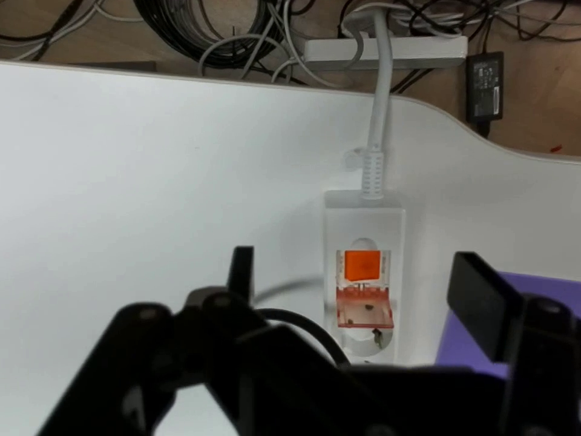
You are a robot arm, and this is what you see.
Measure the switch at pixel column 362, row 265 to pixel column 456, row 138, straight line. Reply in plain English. Around 100 mm, point to point.
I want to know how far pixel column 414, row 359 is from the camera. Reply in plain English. 344 mm.
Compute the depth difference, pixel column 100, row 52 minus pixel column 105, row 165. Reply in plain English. Something like 670 mm.
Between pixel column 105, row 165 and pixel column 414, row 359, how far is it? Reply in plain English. Estimated: 269 mm.
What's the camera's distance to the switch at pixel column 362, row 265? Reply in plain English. It's roughly 275 mm from the lens.
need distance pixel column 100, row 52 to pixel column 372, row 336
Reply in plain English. Approximately 945 mm.
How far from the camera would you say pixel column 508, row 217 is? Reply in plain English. Somewhere near 301 mm.
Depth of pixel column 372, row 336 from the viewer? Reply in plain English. That's 294 mm.
